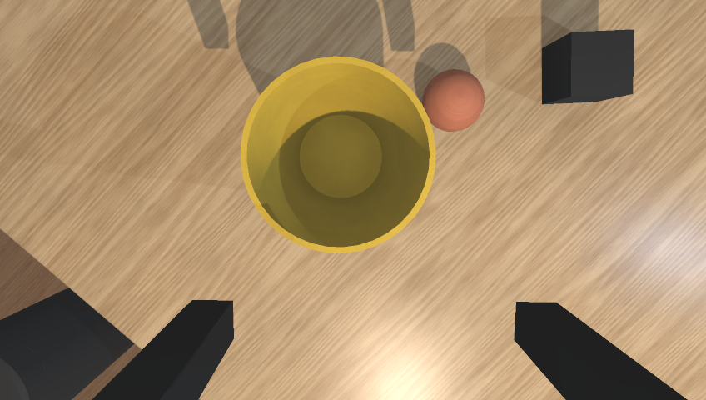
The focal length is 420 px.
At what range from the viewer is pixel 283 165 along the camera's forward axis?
0.254 metres

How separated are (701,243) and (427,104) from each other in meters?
0.232

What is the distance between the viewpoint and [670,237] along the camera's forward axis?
1.016 feet

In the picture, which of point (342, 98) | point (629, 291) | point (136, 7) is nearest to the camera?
point (342, 98)

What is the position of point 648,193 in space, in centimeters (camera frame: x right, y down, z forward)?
(21.5, -0.5, 30.6)

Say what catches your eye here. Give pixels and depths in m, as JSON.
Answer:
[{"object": "cup", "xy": [338, 154], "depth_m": 0.295}, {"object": "ball", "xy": [453, 100], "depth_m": 0.258}, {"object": "cube", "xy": [588, 67], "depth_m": 0.258}]

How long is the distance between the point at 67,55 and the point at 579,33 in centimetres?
33.5

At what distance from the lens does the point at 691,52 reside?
11.66 inches

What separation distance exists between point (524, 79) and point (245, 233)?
226 mm

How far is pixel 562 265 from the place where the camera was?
0.310 metres

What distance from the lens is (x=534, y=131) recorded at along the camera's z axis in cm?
30.0

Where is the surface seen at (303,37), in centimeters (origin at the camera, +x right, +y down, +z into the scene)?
(-3.4, -11.2, 29.0)

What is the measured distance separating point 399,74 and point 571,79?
4.28 inches

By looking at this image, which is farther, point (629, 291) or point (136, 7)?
point (629, 291)

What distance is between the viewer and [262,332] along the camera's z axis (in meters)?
0.312

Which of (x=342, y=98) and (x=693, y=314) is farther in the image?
(x=693, y=314)

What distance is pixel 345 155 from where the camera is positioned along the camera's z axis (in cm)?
29.5

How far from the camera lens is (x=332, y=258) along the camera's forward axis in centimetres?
30.7
